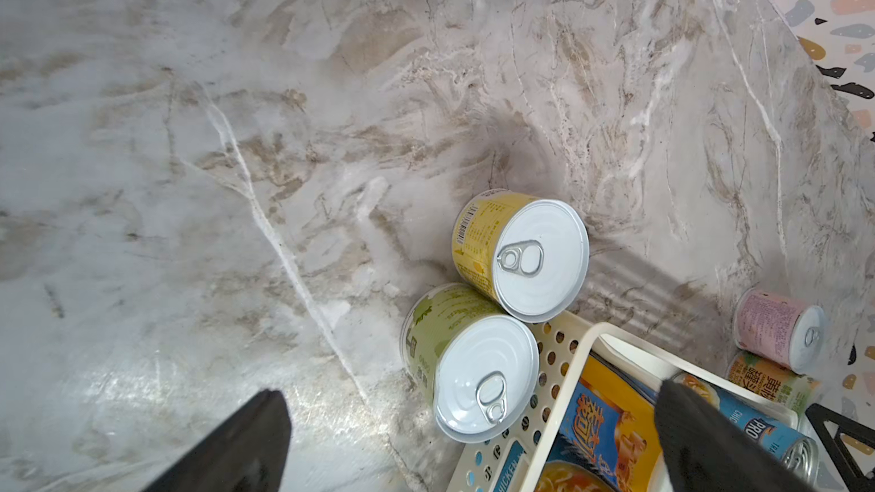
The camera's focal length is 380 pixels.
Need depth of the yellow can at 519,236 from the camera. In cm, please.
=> That's 23.5 cm.
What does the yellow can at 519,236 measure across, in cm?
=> Best guess: 9.3 cm.
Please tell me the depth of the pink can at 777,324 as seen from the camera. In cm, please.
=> Estimated at 42.7 cm.
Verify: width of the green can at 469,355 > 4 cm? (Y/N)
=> Y.
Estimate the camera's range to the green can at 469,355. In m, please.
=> The camera is 0.227 m from the green can at 469,355.
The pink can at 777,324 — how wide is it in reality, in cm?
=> It measures about 6.8 cm.
